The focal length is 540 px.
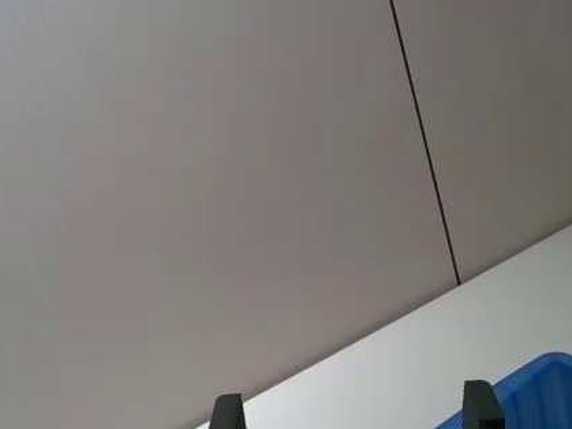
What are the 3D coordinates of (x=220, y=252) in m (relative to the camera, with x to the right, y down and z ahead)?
(-0.062, 0.036, 0.523)

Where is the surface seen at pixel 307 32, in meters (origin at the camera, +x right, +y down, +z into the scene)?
(0.022, -0.178, 0.528)

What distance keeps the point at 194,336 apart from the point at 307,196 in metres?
0.18

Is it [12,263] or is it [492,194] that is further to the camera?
[492,194]

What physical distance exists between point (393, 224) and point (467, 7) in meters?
0.26

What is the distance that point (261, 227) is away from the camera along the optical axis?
53.6cm

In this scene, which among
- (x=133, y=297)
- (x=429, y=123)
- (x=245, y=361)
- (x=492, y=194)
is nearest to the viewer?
(x=133, y=297)

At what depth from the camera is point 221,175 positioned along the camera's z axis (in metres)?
0.51

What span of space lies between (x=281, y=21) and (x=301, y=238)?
21.3 cm

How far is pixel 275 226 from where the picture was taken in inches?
21.29

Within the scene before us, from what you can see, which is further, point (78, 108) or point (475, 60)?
point (475, 60)

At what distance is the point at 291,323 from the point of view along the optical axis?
56.3cm

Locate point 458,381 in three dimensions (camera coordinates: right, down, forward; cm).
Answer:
(15.5, 15.1, 47.3)

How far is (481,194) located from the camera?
2.089 feet

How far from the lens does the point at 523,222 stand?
0.67 metres

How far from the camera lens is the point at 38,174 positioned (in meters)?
0.46

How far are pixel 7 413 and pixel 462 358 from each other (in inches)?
16.00

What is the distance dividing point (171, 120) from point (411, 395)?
0.33m

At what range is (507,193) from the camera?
65.2cm

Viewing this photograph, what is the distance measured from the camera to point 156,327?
50.8 centimetres

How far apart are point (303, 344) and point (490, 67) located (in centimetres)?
38.3

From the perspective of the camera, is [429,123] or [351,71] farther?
[429,123]

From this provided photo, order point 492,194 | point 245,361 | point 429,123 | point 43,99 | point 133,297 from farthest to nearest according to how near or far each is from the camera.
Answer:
point 492,194, point 429,123, point 245,361, point 133,297, point 43,99
